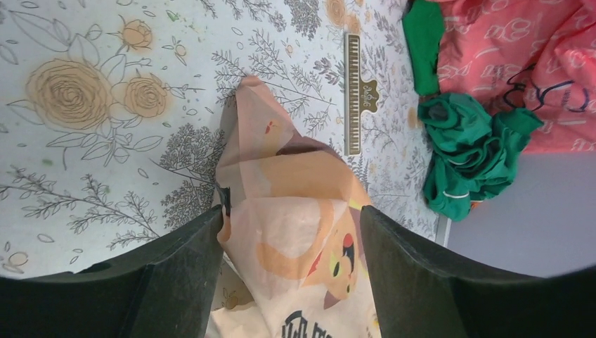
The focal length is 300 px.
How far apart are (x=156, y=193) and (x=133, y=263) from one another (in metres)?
0.145

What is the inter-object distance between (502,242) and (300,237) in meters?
0.718

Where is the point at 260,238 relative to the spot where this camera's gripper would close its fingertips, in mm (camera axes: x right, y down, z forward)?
(-18, 15, 5)

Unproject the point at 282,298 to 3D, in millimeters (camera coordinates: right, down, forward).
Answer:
(-9, 65, 156)

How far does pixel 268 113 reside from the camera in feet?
0.769

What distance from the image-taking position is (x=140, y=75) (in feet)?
0.646

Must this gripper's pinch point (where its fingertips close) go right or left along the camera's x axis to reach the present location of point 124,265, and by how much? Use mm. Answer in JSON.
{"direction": "left", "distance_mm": 42}

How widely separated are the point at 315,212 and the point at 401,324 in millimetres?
84

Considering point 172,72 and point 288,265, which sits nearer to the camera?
point 288,265

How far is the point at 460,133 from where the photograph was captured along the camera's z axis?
1.739 feet

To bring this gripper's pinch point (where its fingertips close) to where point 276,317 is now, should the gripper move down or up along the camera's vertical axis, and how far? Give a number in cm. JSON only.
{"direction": "down", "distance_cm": 5.6}

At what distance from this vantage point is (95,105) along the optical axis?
179 mm

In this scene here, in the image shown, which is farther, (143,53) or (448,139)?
(448,139)

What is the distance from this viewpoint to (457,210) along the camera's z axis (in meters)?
0.623

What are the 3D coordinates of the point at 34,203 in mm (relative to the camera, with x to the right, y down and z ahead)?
(-143, 17, 161)

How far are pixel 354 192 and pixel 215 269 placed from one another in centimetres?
10.6

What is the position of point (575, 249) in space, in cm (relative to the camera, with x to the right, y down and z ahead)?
(56.2, 15.7, 60.8)

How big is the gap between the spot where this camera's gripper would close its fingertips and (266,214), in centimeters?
1.9

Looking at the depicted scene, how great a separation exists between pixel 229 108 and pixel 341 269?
155 mm

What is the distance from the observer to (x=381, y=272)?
0.376 ft

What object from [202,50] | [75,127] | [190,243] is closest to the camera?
[190,243]

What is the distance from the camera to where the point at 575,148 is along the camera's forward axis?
24.24 inches

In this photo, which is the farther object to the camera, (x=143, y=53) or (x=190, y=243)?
(x=143, y=53)

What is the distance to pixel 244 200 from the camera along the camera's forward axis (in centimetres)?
16.7

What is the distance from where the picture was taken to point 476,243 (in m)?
0.724

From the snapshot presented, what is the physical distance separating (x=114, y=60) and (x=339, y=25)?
0.257m

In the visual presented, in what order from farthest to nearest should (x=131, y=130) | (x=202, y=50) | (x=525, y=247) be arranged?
(x=525, y=247) → (x=202, y=50) → (x=131, y=130)
